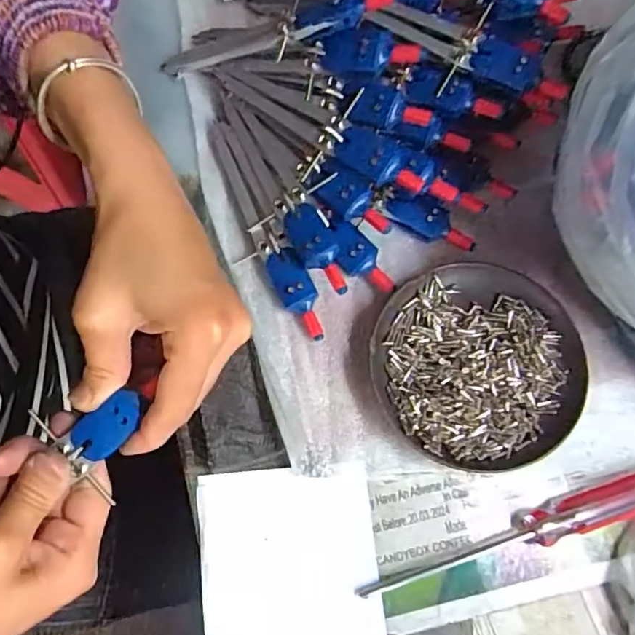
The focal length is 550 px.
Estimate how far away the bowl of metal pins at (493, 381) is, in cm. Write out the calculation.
Opposite edges: (369, 365), (588, 365)
Physical size ≈ 12.5 cm
Apparent size = 588 - 369 = 219 px
Distance from the camera = focal length · physical size / apparent size = 550 · 12.5 / 219 = 31.4 cm
